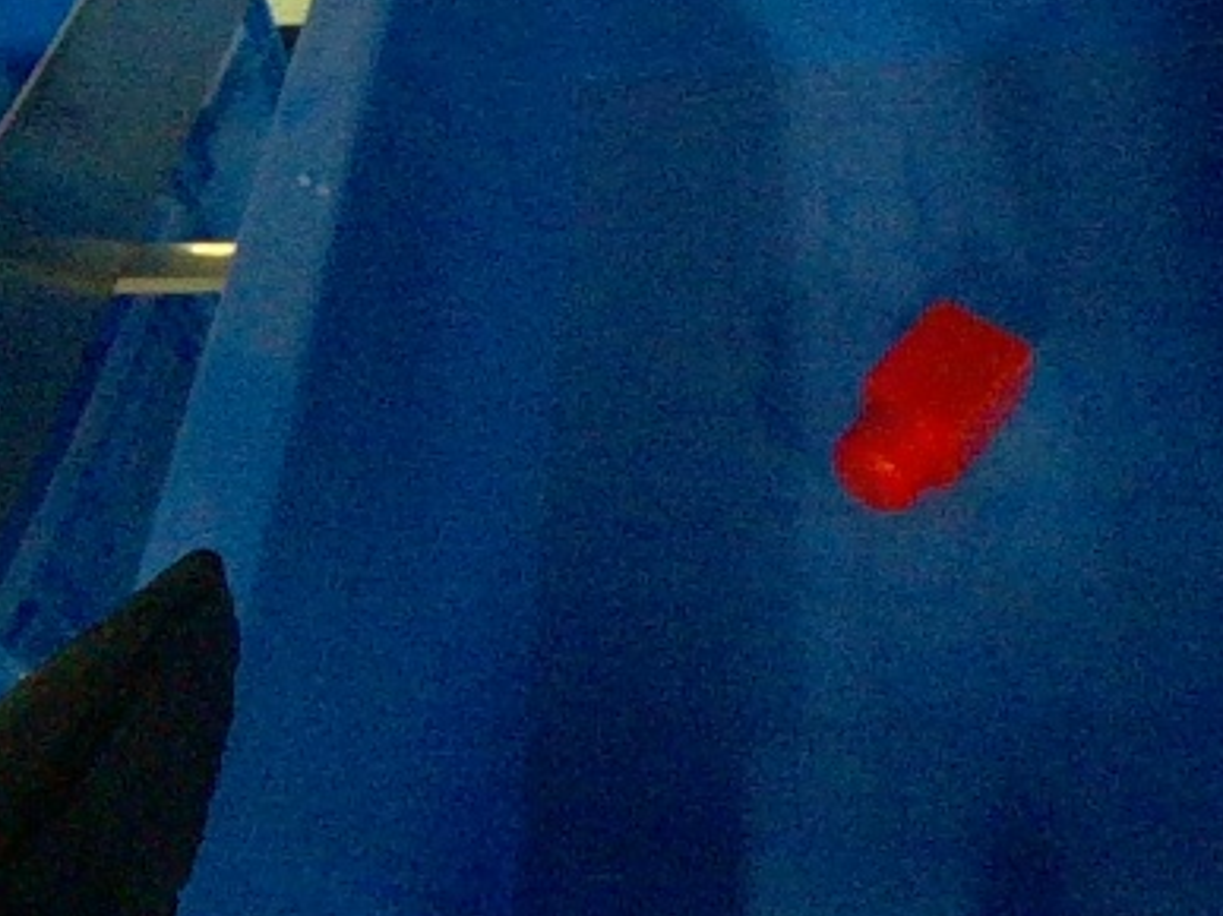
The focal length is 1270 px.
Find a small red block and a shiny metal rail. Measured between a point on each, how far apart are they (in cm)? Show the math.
Small red block: at (930, 405), depth ≈ 34.5 cm
Shiny metal rail: at (26, 323), depth ≈ 45.9 cm
Difference in the image plane ≈ 30.3 cm
Depth difference = 45.9 - 34.5 = 11.4 cm
Distance = sqrt(difference in the image plane^2 + depth difference^2) = sqrt(30.3^2 + 11.4^2) = 32.4 cm
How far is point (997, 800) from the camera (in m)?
0.317
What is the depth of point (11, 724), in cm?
7.7
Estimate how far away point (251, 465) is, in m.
0.191
